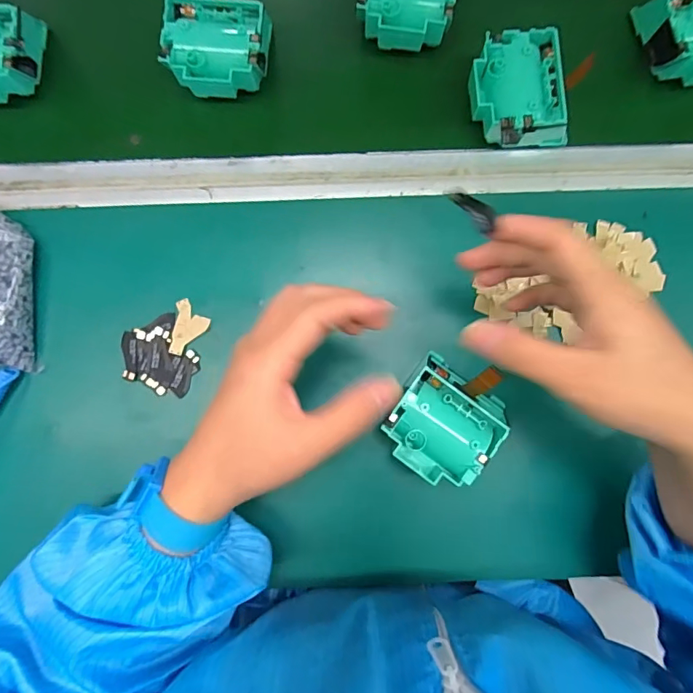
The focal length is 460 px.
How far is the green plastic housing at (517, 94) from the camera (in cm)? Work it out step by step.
Edges: (517, 29), (517, 147)
Real size ≈ 9.2 cm
Size in the image = 147 - 29 = 118 px
Depth = focal length × real size / size in the image = 460 × 9.2 / 118 = 35.9 cm
